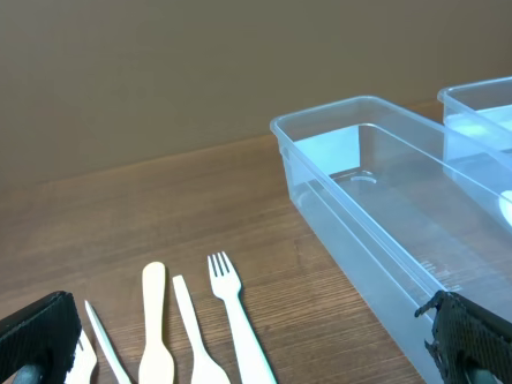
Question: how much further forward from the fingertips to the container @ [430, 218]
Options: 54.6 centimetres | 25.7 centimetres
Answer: 25.7 centimetres

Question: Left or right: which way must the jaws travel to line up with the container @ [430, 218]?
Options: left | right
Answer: right

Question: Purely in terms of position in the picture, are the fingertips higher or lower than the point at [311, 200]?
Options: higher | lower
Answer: lower

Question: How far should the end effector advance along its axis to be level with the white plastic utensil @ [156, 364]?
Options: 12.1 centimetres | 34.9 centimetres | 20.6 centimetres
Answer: 12.1 centimetres

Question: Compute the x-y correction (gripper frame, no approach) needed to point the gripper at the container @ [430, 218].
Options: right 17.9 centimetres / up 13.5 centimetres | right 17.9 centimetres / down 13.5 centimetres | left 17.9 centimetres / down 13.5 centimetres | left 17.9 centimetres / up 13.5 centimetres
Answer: right 17.9 centimetres / down 13.5 centimetres

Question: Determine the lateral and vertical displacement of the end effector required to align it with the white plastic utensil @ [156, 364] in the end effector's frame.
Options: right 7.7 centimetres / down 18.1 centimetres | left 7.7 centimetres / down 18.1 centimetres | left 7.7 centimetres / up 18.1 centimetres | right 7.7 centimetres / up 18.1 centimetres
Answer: left 7.7 centimetres / down 18.1 centimetres

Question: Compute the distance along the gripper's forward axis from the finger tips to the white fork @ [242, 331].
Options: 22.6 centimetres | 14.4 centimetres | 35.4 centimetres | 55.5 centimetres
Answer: 14.4 centimetres

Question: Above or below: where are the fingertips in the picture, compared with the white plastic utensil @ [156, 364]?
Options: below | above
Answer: above

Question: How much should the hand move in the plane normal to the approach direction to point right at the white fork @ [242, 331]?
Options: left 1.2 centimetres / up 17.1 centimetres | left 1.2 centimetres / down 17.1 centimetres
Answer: left 1.2 centimetres / down 17.1 centimetres

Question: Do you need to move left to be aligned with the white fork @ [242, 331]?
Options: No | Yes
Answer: Yes

